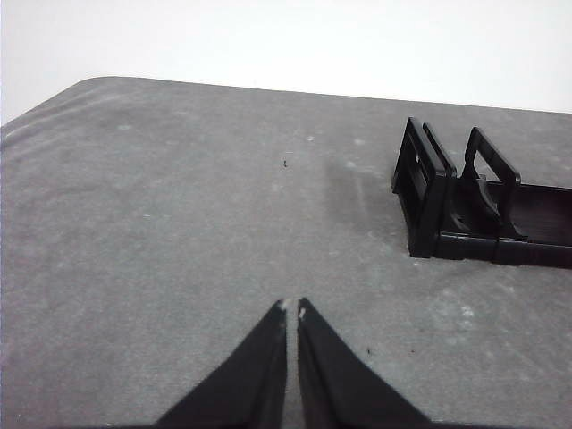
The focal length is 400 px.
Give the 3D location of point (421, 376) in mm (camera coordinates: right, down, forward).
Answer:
(76, 95, 240)

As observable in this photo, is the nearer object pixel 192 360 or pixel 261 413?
pixel 261 413

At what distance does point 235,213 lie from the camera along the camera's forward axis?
0.37 m

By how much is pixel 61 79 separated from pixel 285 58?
1.273 feet

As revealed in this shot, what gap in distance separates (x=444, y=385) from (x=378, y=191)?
0.743 ft

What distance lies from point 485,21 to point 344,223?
47.7 cm

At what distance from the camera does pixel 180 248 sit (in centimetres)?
32.4

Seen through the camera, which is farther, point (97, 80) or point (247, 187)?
point (97, 80)

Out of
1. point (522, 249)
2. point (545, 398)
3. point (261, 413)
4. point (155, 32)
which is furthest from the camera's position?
point (155, 32)

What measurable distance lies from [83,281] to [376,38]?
566mm

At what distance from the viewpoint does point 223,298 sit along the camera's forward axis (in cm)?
28.0

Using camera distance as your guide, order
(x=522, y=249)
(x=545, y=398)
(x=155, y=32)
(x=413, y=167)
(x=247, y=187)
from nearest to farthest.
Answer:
(x=545, y=398), (x=522, y=249), (x=413, y=167), (x=247, y=187), (x=155, y=32)

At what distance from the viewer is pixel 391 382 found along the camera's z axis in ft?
0.77

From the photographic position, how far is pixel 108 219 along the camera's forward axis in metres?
0.35

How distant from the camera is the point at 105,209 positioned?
36.2 centimetres

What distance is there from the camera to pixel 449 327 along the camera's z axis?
274 mm

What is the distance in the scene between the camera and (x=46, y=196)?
373 millimetres

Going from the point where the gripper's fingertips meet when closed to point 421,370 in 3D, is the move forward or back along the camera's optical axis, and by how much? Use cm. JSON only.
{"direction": "forward", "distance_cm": 12.0}

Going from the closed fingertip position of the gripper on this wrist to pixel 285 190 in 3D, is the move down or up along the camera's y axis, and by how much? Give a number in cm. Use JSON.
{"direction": "up", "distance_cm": 5.4}

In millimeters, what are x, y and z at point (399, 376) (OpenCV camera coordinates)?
(62, 95, 239)

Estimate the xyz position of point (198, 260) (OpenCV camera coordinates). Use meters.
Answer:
(-0.072, 0.035, 0.313)

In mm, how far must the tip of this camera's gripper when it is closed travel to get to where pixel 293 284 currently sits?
176

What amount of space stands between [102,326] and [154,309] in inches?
1.24

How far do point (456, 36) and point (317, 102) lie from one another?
0.787 ft

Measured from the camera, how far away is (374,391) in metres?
0.07

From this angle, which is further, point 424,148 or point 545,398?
point 424,148

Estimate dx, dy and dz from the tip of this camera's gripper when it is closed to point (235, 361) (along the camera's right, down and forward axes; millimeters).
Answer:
(-13, 2, -36)
